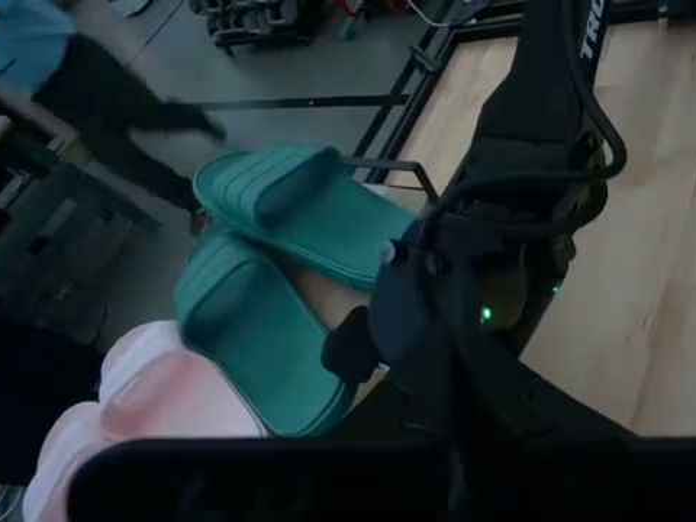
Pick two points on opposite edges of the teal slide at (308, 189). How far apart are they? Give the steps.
Real span ≈ 9.9 cm
Endpoints: (280, 250), (327, 149)
Span in the image = sqrt((327 - 280)^2 + (250 - 149)^2) = 111 px
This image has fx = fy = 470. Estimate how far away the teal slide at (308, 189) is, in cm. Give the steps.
Distance from the camera = focal length * real span / span in the image = 470 * 9.9 / 111 = 41.9 cm
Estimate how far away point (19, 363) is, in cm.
188.9
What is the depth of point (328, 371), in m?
0.333
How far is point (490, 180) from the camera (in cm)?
25.8
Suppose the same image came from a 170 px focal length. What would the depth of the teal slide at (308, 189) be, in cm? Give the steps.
Distance from the camera = focal length * real span / span in the image = 170 * 9.9 / 111 = 15.2 cm
